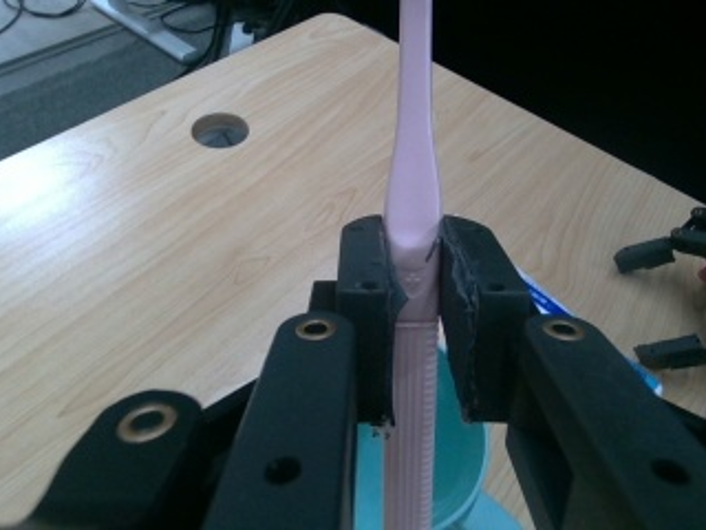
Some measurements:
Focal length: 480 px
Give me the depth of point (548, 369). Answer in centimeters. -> Around 6.6 centimeters.
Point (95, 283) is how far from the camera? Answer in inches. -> Around 12.9 inches.
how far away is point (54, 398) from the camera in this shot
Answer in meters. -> Around 0.281 meters.
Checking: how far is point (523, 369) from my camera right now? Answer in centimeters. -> Around 7.5 centimeters.
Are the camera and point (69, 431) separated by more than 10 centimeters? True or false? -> True.
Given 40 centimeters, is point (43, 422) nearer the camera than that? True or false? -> True.
